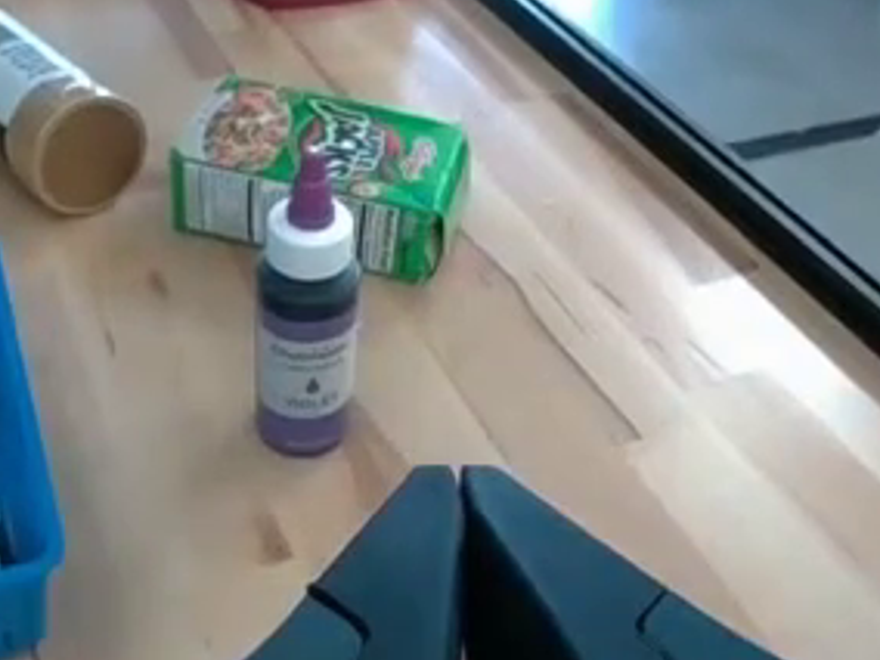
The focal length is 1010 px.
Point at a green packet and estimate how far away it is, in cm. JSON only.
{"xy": [398, 153], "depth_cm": 45.4}
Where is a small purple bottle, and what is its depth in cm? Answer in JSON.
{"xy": [308, 274], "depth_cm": 31.8}
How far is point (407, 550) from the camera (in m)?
0.08
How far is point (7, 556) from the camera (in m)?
0.33
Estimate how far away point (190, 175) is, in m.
0.44
